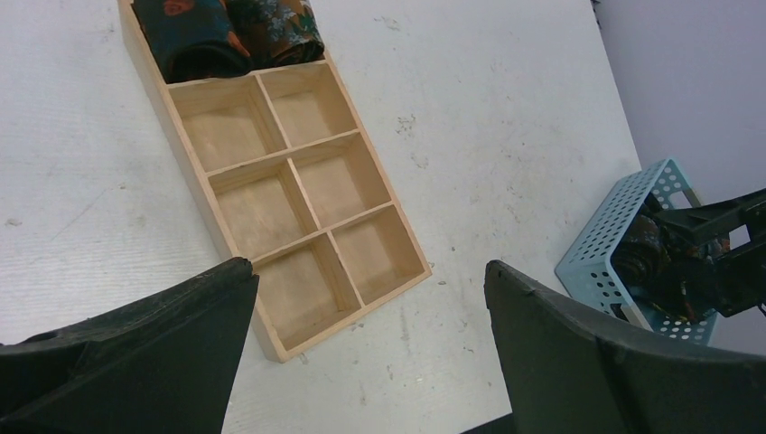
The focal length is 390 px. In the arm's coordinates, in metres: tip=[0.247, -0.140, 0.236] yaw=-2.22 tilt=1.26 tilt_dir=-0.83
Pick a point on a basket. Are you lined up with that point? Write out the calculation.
Basket: pixel (586, 273)
Going straight down, the gripper lands at: (249, 313)
Error right in the picture ≈ 0.396 m
Error up in the picture ≈ 0.064 m
Picture right, in the arm's axes = (cos(yaw), sin(yaw)) = (cos(-2.22), sin(-2.22)) = (-0.605, -0.797)
Picture up, in the arm's axes = (-sin(yaw), cos(yaw)) = (0.797, -0.605)
Move = error right × picture right + error up × picture up = 0.396 × (-0.605, -0.797) + 0.064 × (0.797, -0.605) = (-0.189, -0.354) m
Target = tip + move = (0.247, -0.140) + (-0.189, -0.354) = (0.058, -0.494) m
Distance to move = √((-0.189)² + (-0.354)²) = 0.401 m
Lined up (within 0.02 m)? 0.401 ≥ 0.02, so no
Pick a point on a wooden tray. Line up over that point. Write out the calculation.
Wooden tray: pixel (288, 183)
Going straight down, the gripper lands at: (249, 313)
Error right in the picture ≈ 0.018 m
Error up in the picture ≈ 0.118 m
Picture right, in the arm's axes = (cos(yaw), sin(yaw)) = (cos(-2.22), sin(-2.22)) = (-0.605, -0.797)
Picture up, in the arm's axes = (-sin(yaw), cos(yaw)) = (0.797, -0.605)
Move = error right × picture right + error up × picture up = 0.018 × (-0.605, -0.797) + 0.118 × (0.797, -0.605) = (0.083, -0.086) m
Target = tip + move = (0.247, -0.140) + (0.083, -0.086) = (0.330, -0.226) m
Distance to move = √(0.083² + (-0.086)²) = 0.120 m
Lined up already (within 0.02 m)? 0.120 ≥ 0.02, so no
